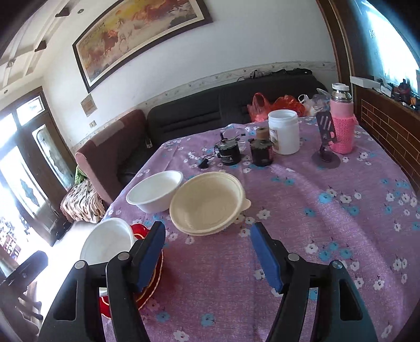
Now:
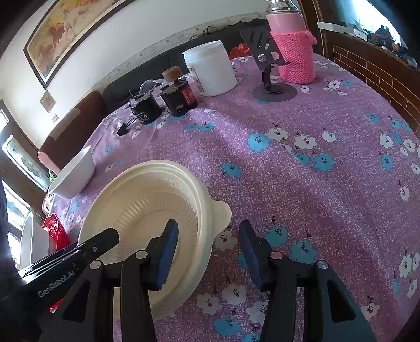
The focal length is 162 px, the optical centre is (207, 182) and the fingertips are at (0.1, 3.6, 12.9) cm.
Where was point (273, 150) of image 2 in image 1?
[333, 203]
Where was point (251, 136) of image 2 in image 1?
[321, 194]
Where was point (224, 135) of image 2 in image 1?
[302, 190]
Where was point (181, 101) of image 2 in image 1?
[266, 157]
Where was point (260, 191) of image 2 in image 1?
[324, 225]
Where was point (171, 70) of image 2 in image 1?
[263, 131]
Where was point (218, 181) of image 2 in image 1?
[304, 218]
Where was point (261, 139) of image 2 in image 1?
[327, 196]
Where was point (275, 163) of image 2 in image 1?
[333, 210]
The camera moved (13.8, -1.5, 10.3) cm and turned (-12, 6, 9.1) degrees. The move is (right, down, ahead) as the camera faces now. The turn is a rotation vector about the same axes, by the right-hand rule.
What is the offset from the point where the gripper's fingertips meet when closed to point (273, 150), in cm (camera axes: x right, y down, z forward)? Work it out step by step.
Match in image 1: (333, 203)
Lens distortion: too large to triangulate
Estimated depth ≈ 14.3 cm
Right of the camera ≈ 6.3 cm
Down from the camera ≈ -3.0 cm
Offset = (right, down, depth) − fingertips = (6.3, -3.0, 14.3) − (0.1, 3.6, 12.9) = (6.2, -6.6, 1.4) cm
Would closing now pinch that exact spot? no
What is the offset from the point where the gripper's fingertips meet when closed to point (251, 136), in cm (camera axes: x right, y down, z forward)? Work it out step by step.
Match in image 1: (321, 194)
Lens distortion: too large to triangulate
Estimated depth ≈ 16.3 cm
Right of the camera ≈ 4.7 cm
Down from the camera ≈ -4.9 cm
Offset = (right, down, depth) − fingertips = (4.7, -4.9, 16.3) − (0.1, 3.6, 12.9) = (4.6, -8.5, 3.4) cm
Would closing now pinch that exact spot? no
